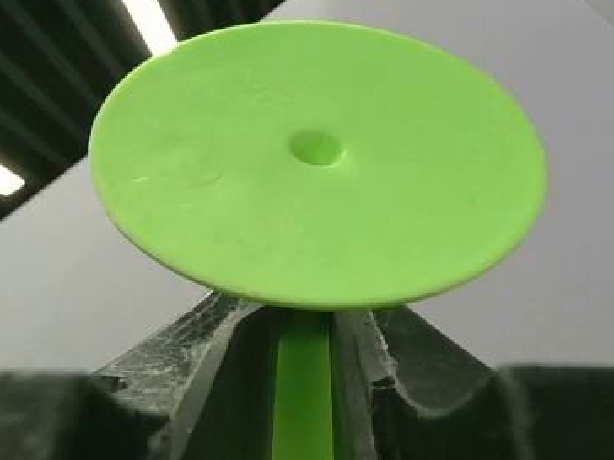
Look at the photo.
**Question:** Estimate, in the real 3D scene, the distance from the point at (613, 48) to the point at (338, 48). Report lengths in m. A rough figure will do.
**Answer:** 0.75 metres

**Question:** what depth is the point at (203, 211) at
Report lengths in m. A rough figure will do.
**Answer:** 0.10 metres

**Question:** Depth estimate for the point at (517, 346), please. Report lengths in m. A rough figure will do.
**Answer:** 0.71 metres

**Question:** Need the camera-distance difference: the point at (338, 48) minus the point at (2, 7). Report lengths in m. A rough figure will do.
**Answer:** -2.34 metres

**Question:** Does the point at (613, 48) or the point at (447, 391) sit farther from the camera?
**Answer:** the point at (613, 48)

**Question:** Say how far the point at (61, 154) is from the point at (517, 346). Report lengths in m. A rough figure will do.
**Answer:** 3.25 metres

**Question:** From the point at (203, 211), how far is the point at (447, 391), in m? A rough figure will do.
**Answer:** 0.04 metres

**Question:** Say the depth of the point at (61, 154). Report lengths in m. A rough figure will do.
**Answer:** 3.53 metres

